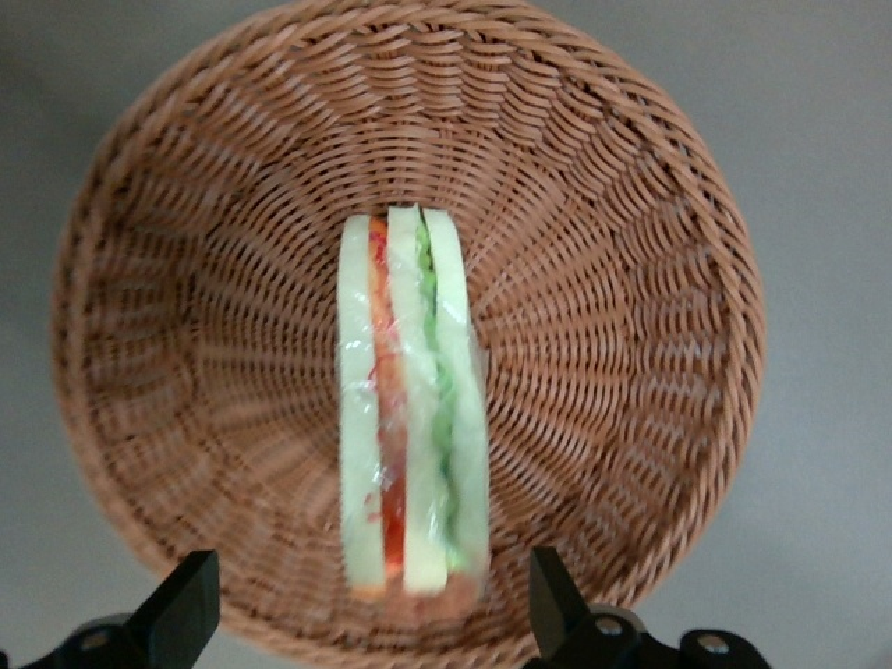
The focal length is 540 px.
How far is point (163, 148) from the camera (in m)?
0.211
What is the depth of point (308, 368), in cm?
26.3
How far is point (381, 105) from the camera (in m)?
0.236
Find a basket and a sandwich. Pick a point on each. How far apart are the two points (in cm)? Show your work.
Basket: pixel (181, 322), depth ≈ 26.1 cm
Sandwich: pixel (410, 418), depth ≈ 17.7 cm
Offset in the image plane ≈ 12.2 cm
Depth offset = 26.1 - 17.7 = 8.4 cm
Straight-line distance = √(offset in the image plane² + depth offset²) = √(12.2² + 8.4²) = 14.8 cm
